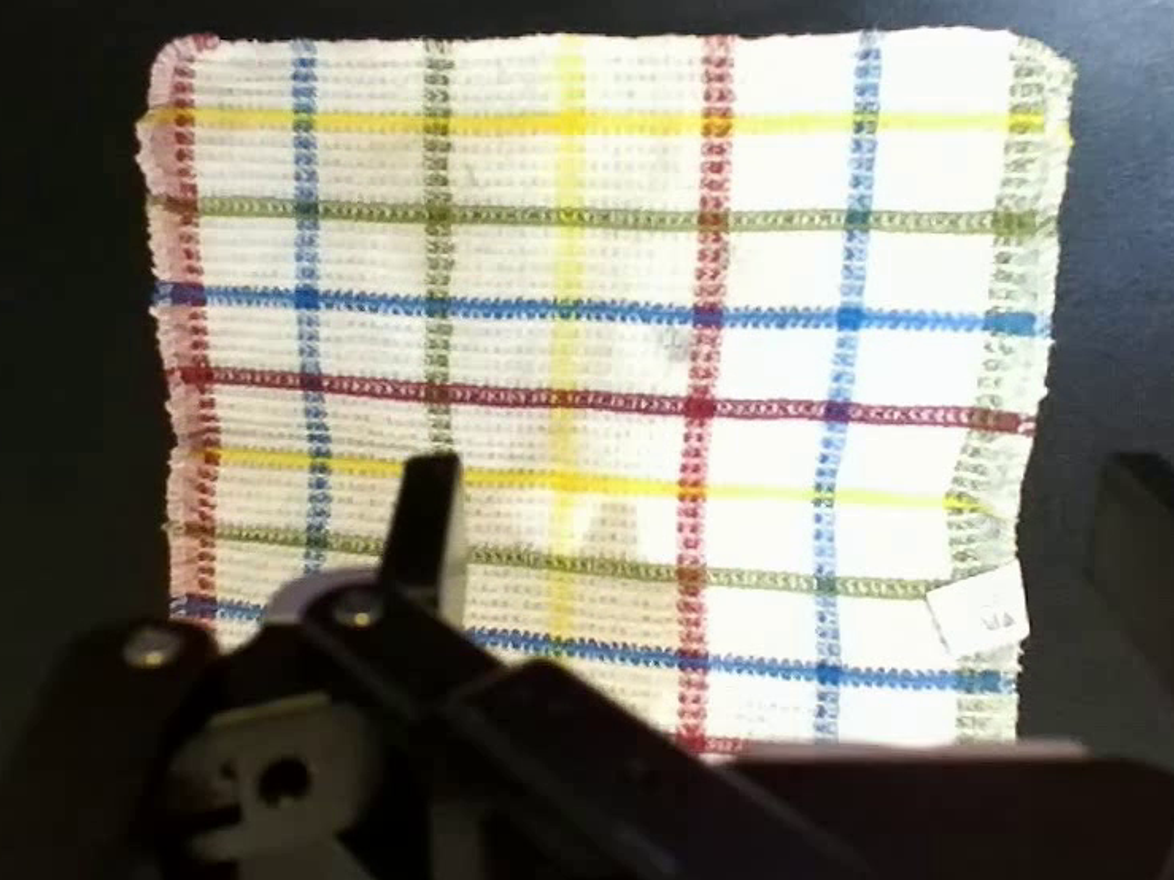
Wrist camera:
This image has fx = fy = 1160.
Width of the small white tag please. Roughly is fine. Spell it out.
Twenty-seven millimetres
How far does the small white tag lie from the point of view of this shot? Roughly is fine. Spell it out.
Three hundred sixty millimetres
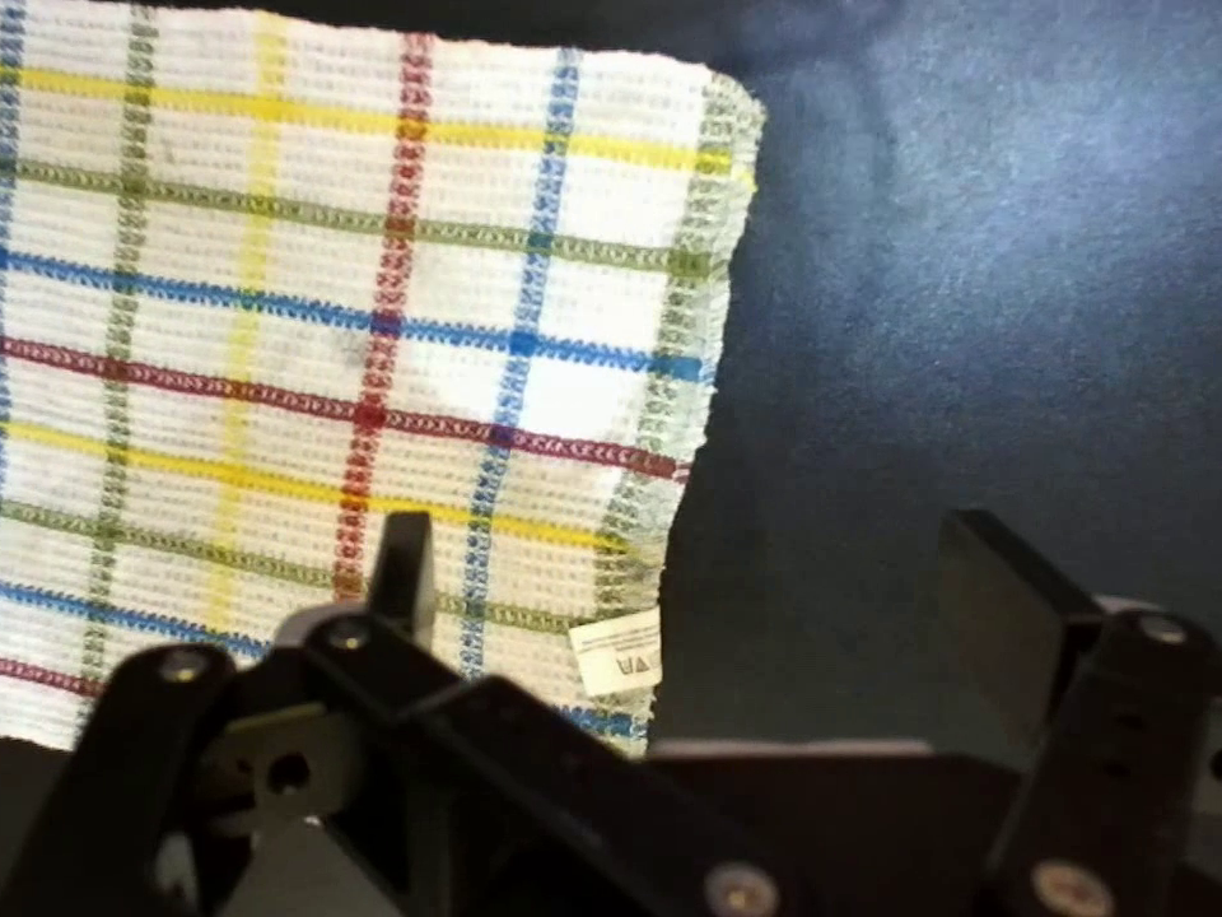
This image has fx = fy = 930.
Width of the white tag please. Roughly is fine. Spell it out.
Twenty-seven millimetres
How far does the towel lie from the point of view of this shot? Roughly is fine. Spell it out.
Two hundred ninety-six millimetres
